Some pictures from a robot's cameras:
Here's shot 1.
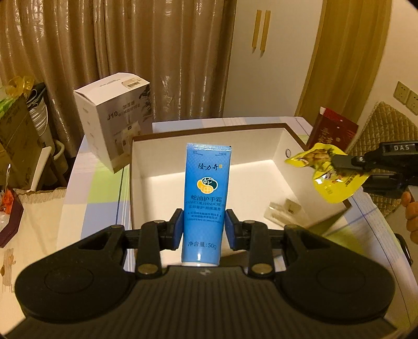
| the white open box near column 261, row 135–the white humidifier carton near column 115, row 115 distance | 31.7 cm |
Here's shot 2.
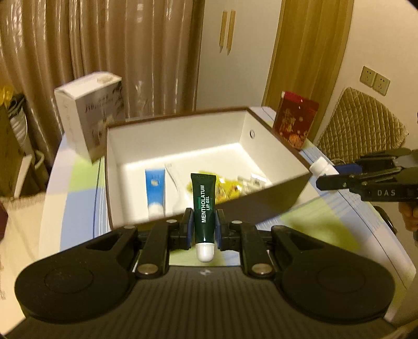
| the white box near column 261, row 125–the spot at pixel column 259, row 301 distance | 43.2 cm |
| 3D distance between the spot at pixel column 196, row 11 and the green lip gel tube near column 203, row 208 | 146.5 cm |
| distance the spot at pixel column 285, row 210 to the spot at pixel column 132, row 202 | 31.6 cm |
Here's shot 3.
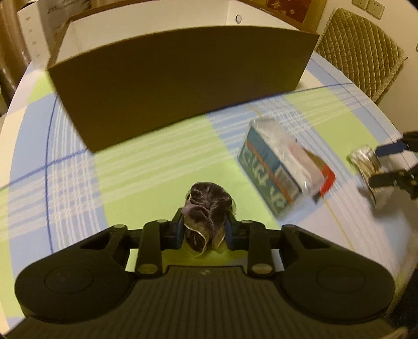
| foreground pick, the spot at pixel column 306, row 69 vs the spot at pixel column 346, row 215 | the spot at pixel column 346, row 215 |
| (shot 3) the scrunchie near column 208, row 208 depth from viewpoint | 14.1 cm |
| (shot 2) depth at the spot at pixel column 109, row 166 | 30.4 cm |
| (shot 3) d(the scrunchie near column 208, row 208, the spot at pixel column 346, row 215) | 17.4 cm |
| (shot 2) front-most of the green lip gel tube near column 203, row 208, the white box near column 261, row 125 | the green lip gel tube |
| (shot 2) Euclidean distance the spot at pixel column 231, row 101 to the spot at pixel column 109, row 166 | 85.6 cm |
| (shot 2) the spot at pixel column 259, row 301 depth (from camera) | 4.4 cm |
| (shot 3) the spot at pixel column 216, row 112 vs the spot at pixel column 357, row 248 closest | the spot at pixel column 357, row 248 |
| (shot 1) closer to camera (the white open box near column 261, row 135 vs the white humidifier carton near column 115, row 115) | the white humidifier carton |
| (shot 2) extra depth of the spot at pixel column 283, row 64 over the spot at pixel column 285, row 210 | 28.6 cm |
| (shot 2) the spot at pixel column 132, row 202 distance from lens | 36.7 cm |
